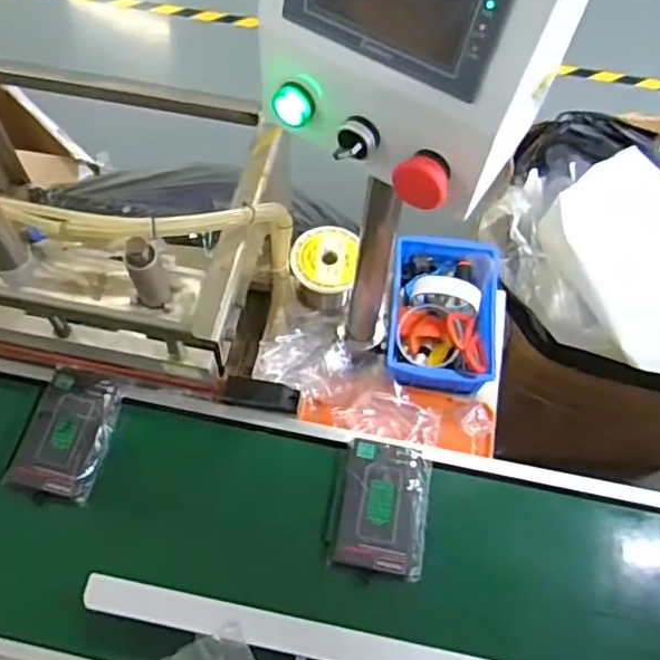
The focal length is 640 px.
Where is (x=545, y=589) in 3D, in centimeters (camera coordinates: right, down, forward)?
(22.0, 26.6, 66.0)

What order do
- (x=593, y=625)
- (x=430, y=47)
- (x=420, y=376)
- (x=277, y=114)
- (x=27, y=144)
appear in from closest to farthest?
(x=430, y=47)
(x=277, y=114)
(x=593, y=625)
(x=420, y=376)
(x=27, y=144)

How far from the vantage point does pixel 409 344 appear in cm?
81.7

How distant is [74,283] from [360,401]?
0.374 meters

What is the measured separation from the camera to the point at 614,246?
1.051m

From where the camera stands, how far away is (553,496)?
70.4 cm

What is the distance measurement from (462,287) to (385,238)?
19.3 centimetres

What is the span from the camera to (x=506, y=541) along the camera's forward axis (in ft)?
2.233

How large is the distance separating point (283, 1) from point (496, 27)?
0.140 meters

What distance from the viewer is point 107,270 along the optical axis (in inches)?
22.51

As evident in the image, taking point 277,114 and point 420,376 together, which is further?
point 420,376

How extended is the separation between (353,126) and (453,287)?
39.3cm

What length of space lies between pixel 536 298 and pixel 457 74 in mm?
733

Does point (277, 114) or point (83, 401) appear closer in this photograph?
point (277, 114)

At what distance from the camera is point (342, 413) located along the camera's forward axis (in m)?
0.811

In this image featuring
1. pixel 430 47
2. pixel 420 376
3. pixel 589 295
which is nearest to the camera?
pixel 430 47

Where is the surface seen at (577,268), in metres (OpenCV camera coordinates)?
(0.393, -0.097, 1.044)

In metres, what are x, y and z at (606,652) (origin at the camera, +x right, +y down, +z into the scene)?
(0.270, 0.316, 0.631)

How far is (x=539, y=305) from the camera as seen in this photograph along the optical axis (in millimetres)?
1059

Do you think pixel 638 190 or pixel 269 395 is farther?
pixel 638 190

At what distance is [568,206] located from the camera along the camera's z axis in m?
1.059

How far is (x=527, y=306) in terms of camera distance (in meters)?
1.064

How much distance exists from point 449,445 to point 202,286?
0.398 metres
